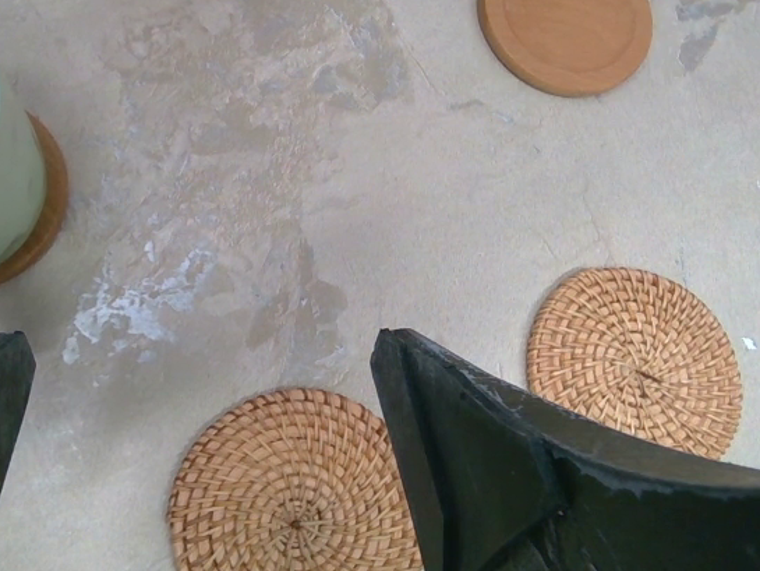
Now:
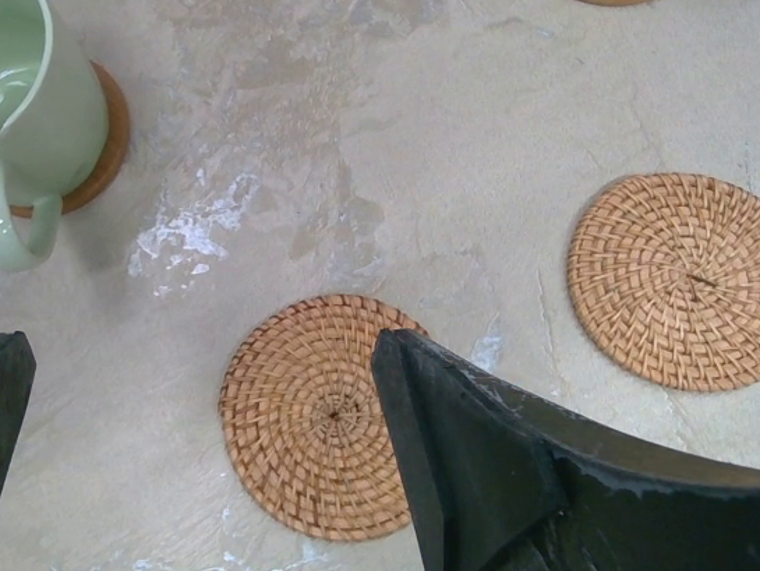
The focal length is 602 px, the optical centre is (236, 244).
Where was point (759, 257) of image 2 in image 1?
[696, 354]
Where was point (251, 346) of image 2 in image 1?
[205, 447]
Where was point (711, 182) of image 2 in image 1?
[655, 278]
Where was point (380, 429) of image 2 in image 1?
[343, 536]
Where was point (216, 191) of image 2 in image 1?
[167, 269]
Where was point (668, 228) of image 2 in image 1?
[619, 323]
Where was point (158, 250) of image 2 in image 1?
[98, 334]
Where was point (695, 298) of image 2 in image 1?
[643, 394]
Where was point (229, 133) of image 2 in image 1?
[182, 203]
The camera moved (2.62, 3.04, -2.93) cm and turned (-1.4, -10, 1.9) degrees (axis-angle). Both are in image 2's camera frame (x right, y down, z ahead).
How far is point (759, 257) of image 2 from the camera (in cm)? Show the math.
In image 1: (696, 354)
Lens distortion: too large to triangulate
Estimated depth ~ 26.0 cm
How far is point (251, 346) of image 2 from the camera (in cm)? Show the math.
In image 1: (205, 447)
Lens distortion: small
Without the rotation = (205, 447) rotated by (1.4, 10, -1.9) degrees = (317, 431)
Disparity in y = 431 - 346 = 85 px
Pixels from centre = 431 - 244 = 187 px
Depth = (focal length * move down - pixels from centre * move ahead) / disparity = (602 * 3.04 - 187 * (-2.93)) / 85 = (1830.08 - (-547.91)) / 85 = 2377.99 / 85 = 28.0 cm
